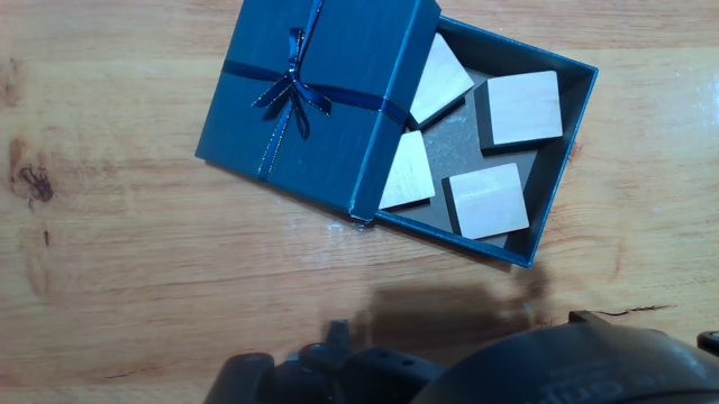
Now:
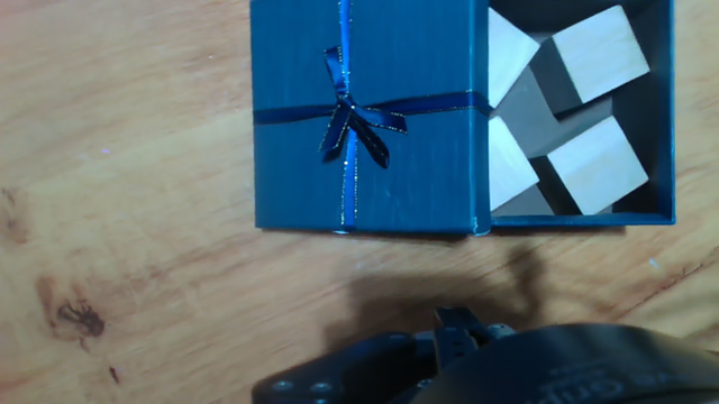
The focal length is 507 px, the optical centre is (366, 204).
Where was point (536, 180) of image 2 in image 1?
[432, 194]
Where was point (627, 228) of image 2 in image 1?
[513, 268]
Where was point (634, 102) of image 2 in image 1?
[546, 160]
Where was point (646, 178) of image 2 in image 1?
[527, 225]
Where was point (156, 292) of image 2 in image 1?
[103, 183]
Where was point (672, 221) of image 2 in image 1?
[528, 265]
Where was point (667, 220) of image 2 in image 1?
[525, 263]
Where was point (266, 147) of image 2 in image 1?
[224, 93]
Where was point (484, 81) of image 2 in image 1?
[407, 96]
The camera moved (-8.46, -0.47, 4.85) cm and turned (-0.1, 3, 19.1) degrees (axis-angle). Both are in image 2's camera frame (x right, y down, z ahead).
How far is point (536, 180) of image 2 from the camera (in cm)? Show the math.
In image 1: (432, 194)
Lens distortion: small
Without the rotation = (432, 194) rotated by (0.1, -3, -19.1) degrees = (399, 177)
Parallax in x = 399 - 536 = -137 px
Pixels from centre = 399 - 366 = 33 px
Depth = (focal length · move right - pixels from centre · move ahead) / parallax = (507 · (-8.46) - 33 · 4.85) / (-137) = (-4289.22 - 160.05) / (-137) = -4449.27 / (-137) = 32.5 cm
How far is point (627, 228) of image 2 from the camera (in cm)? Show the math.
In image 1: (513, 268)
Lens distortion: small
Without the rotation = (513, 268) rotated by (0.1, -3, -19.1) degrees = (498, 220)
Parallax in x = 498 - 627 = -129 px
Pixels from centre = 498 - 366 = 132 px
Depth = (focal length · move right - pixels from centre · move ahead) / parallax = (507 · (-8.46) - 132 · 4.85) / (-129) = (-4289.22 - 640.2) / (-129) = -4929.42 / (-129) = 38.2 cm
